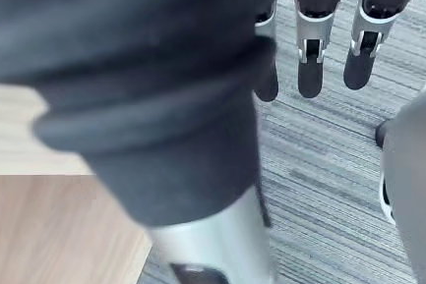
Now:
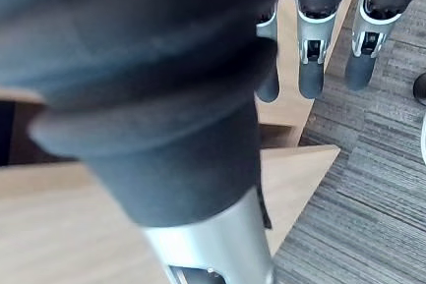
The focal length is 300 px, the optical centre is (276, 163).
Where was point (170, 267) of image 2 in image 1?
on the gripper
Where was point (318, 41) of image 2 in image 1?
on the gripper
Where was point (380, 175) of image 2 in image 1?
hidden
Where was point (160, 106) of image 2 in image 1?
on the gripper
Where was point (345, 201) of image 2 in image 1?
hidden
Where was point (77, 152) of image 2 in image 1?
on the gripper
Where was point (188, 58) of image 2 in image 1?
on the gripper
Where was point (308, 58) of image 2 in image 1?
on the gripper
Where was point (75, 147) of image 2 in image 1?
on the gripper
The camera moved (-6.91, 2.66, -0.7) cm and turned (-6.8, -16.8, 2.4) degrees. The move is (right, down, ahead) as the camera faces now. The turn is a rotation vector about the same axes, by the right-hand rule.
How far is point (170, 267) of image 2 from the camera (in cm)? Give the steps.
Match in image 1: it moves with the camera, so can't triangulate
Depth by eye: about 6.3 cm
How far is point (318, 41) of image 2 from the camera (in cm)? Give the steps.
Match in image 1: it moves with the camera, so can't triangulate
Depth by eye: about 14.7 cm
